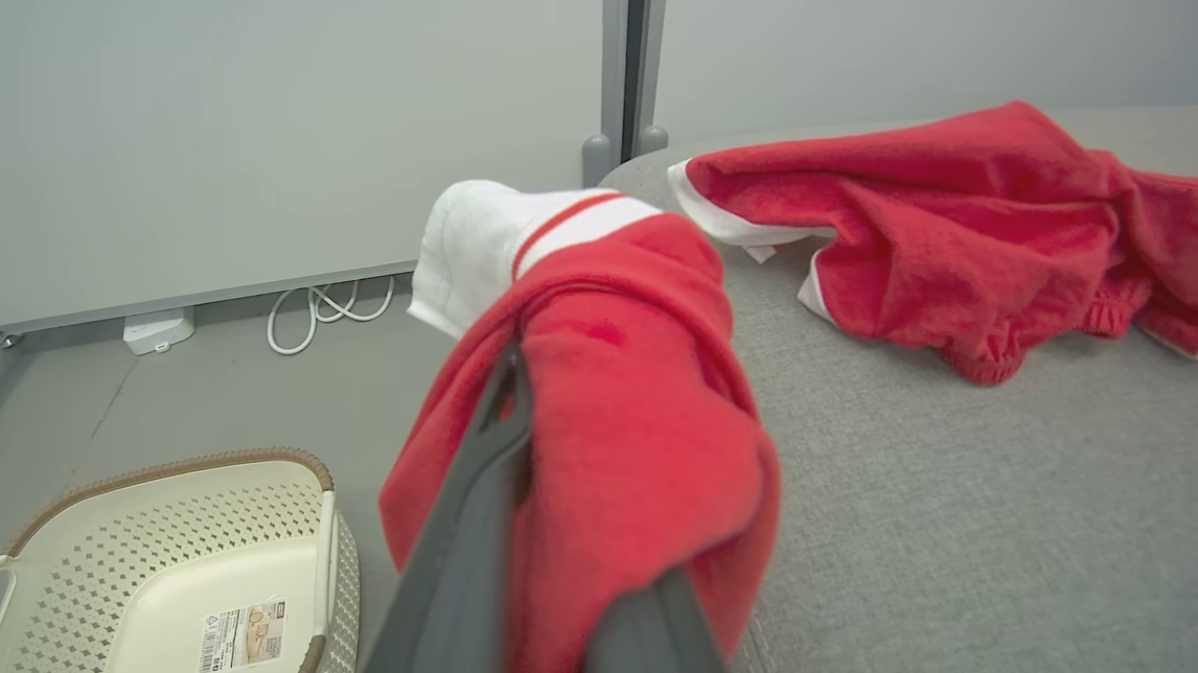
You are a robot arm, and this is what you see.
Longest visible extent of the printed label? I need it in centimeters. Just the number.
8.1
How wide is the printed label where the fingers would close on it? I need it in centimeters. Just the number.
5.3
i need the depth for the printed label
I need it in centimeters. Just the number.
48.5
